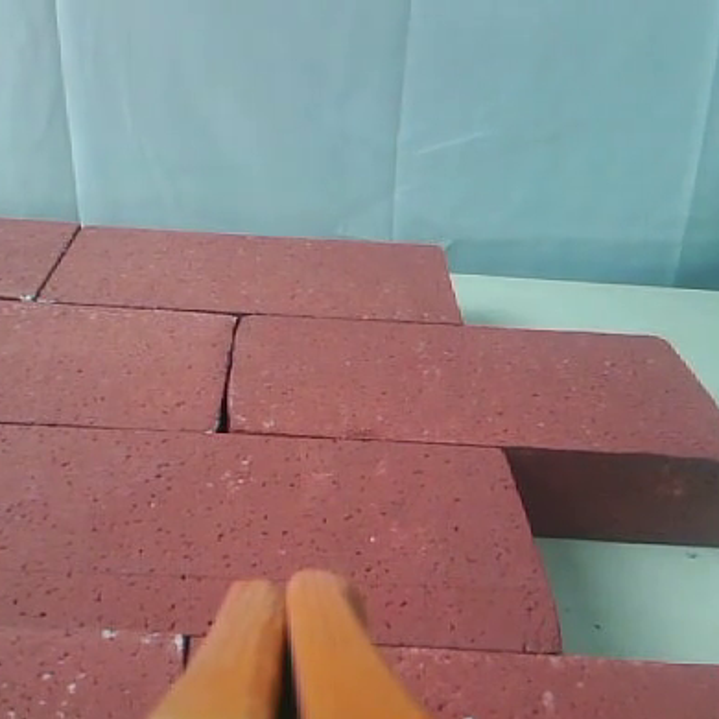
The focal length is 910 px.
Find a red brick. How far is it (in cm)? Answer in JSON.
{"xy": [115, 266], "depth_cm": 53.7}
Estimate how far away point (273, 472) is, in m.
0.377
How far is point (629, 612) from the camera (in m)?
0.394
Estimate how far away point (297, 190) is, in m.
0.701
